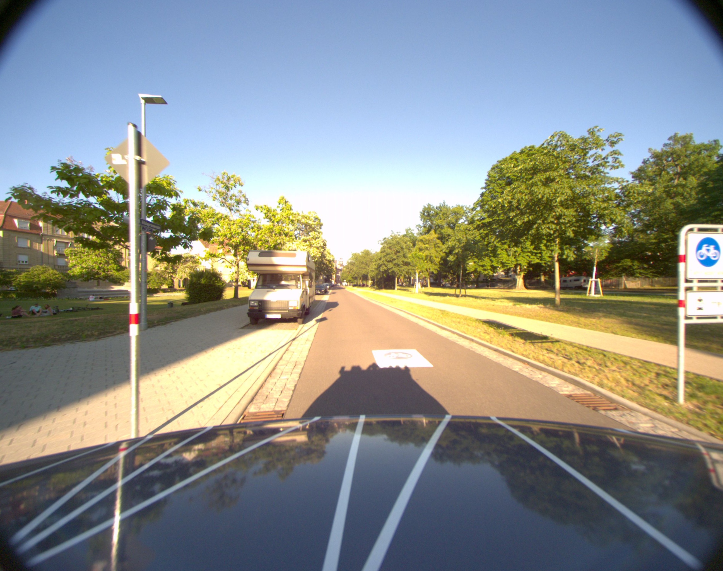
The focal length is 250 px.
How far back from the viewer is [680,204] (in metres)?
31.4

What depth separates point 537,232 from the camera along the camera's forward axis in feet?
33.6

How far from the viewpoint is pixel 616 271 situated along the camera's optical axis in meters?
40.8

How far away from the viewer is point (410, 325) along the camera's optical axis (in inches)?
439

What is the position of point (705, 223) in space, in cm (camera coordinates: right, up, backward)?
(2667, 507, -1977)

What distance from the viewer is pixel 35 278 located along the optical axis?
3906cm

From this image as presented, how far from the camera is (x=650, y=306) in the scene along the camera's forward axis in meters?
15.7

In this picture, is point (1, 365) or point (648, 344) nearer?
point (1, 365)

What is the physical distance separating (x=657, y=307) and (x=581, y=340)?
13.5m

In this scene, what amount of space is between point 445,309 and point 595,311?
741 centimetres

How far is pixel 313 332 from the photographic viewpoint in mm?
8853

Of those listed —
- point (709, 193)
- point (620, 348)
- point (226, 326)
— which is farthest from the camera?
point (709, 193)

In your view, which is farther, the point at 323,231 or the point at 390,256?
the point at 323,231

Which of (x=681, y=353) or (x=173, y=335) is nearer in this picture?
(x=681, y=353)

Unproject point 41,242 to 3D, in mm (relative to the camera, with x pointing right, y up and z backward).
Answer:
(-80896, 11521, -63829)

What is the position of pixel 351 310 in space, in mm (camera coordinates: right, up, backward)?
(-688, -1326, -14965)

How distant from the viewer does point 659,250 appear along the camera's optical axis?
43.8m

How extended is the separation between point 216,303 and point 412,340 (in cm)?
1471

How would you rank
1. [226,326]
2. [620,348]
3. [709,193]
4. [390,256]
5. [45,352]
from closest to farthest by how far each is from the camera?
[45,352]
[620,348]
[226,326]
[709,193]
[390,256]

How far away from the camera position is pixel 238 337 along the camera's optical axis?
7.79 metres

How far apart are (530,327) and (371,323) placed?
6352mm

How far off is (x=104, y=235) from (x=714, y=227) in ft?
127

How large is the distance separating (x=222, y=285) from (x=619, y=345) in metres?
23.2
